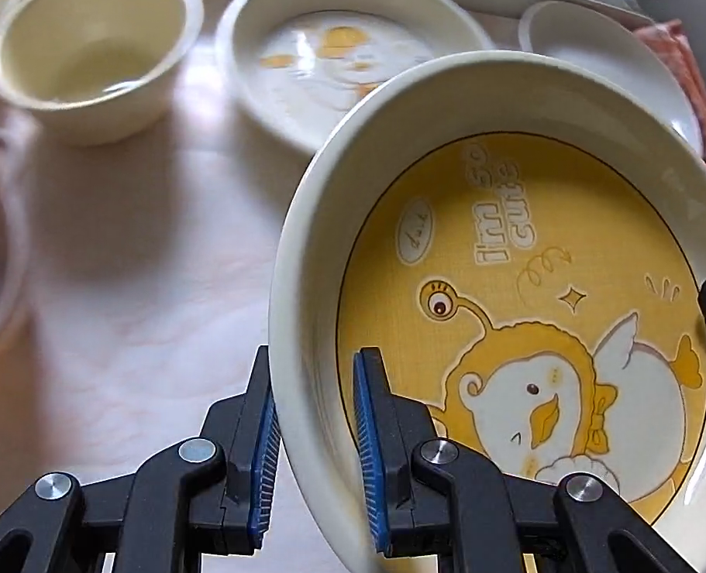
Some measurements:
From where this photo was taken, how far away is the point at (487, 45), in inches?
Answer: 10.8 inches
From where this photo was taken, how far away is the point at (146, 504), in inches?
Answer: 2.6 inches
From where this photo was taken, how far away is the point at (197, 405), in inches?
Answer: 7.8 inches
